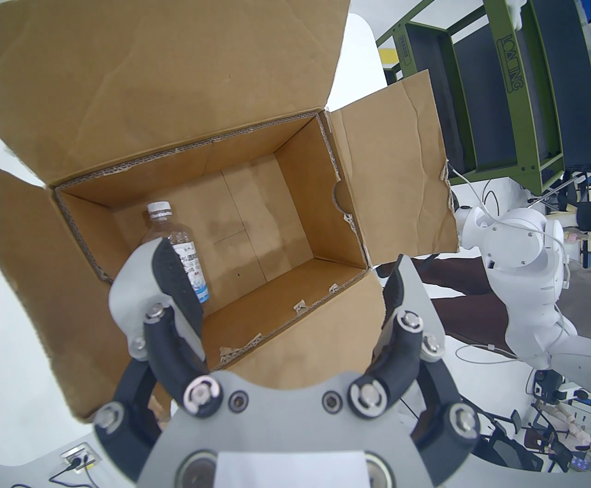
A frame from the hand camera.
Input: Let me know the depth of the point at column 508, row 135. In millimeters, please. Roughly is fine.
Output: 828 mm
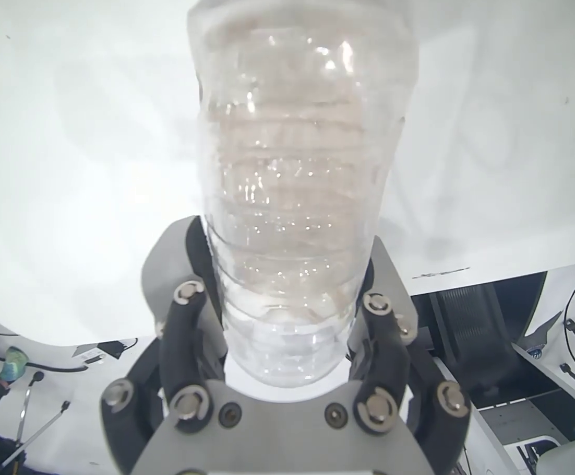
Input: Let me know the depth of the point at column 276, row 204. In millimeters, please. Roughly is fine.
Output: 74 mm
